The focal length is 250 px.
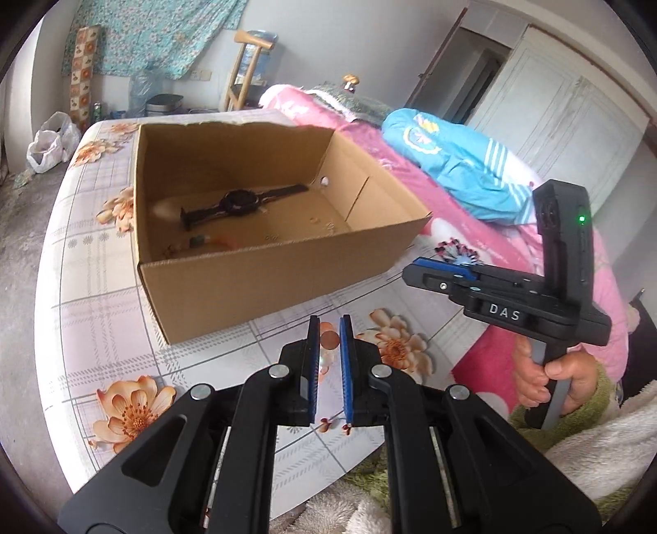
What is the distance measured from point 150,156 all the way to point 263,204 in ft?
0.588

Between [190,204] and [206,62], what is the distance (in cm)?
188.5

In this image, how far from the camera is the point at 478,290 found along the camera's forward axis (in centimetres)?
14.6

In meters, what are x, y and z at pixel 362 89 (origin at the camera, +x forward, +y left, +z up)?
(2.182, -0.336, 1.796)

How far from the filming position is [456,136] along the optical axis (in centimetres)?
74.8

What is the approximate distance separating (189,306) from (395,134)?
0.798 meters

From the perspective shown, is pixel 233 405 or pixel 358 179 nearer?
pixel 233 405

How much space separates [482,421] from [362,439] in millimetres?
187

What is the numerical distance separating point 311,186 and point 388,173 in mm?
165

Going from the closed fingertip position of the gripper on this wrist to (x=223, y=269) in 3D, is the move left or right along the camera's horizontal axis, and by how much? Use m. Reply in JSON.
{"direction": "left", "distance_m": 0.066}

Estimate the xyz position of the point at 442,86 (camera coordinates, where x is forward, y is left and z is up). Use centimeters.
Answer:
(251.4, -149.3, 233.1)

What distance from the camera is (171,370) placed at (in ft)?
0.556

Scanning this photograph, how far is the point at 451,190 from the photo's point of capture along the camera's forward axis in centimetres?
68.6

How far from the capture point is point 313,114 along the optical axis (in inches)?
26.45

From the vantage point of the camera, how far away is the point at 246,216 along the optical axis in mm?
324

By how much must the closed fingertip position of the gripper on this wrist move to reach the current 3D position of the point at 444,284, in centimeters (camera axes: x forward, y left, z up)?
(4.7, -8.7, 1.7)

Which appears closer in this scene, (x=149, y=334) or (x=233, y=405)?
(x=233, y=405)

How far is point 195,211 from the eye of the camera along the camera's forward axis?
0.922 feet

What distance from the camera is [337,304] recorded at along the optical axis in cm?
29.1

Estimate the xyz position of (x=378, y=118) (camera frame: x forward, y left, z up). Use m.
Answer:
(0.889, -0.193, 0.579)

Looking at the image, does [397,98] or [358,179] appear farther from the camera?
[397,98]

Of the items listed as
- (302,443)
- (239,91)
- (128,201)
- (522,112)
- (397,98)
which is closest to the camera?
(302,443)

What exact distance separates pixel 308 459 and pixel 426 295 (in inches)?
10.87

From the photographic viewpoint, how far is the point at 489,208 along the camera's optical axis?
64.8cm

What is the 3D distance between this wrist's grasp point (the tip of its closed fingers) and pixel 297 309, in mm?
140

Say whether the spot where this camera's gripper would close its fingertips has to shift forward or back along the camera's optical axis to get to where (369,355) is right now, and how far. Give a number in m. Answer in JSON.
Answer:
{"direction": "back", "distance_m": 0.041}

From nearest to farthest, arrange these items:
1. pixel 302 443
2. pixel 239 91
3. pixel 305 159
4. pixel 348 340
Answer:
pixel 348 340, pixel 302 443, pixel 305 159, pixel 239 91
